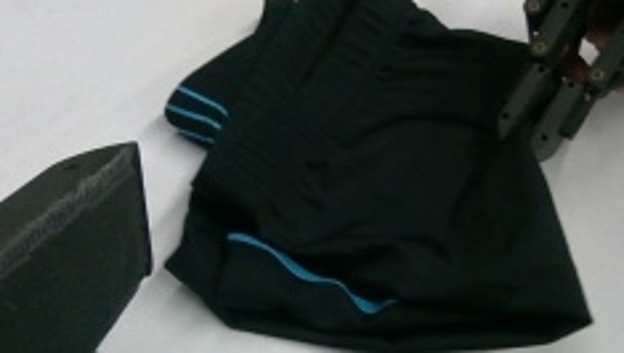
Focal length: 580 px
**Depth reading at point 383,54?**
Around 12.4 inches

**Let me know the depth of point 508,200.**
Around 9.5 inches

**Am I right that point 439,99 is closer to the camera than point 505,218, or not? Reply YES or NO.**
NO

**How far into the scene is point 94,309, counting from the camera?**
Around 3.1 inches

